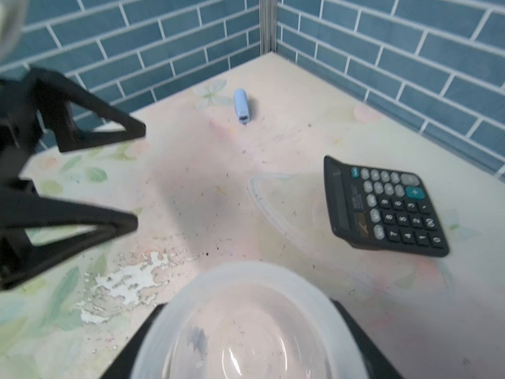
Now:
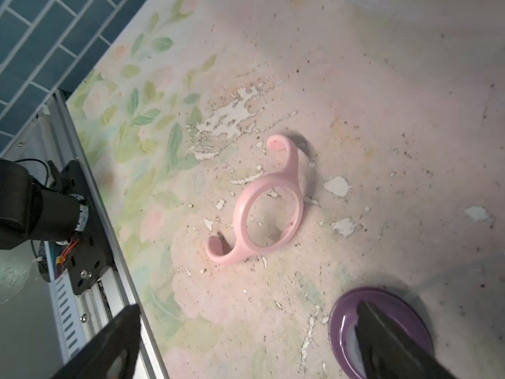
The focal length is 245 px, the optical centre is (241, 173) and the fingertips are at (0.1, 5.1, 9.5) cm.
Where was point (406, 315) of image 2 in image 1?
out of view
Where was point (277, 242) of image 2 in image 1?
out of view
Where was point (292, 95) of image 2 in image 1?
[197, 277]
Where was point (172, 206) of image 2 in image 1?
out of view
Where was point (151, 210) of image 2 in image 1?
out of view
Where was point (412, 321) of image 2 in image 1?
out of view
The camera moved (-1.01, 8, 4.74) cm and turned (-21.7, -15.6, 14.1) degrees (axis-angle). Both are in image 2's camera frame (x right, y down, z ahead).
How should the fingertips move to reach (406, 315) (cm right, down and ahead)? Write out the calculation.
In image 1: out of view, so can't triangulate
Depth by eye ≈ 17.1 cm
Right of the camera ≈ 11.5 cm
Down from the camera ≈ 9.2 cm
Offset = (right, down, depth) - fingertips = (11.5, 9.2, 17.1) - (0.1, 5.1, 9.5) = (11.4, 4.1, 7.6) cm
Would the fingertips close on that exact spot? no
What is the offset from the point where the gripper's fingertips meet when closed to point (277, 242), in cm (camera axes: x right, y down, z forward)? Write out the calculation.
In image 1: out of view, so can't triangulate
Depth by eye ≈ 22.5 cm
Right of the camera ≈ 3.3 cm
Down from the camera ≈ 5.9 cm
Offset = (right, down, depth) - fingertips = (3.3, 5.9, 22.5) - (0.1, 5.1, 9.5) = (3.2, 0.8, 13.0) cm
Would the fingertips close on that exact spot? no
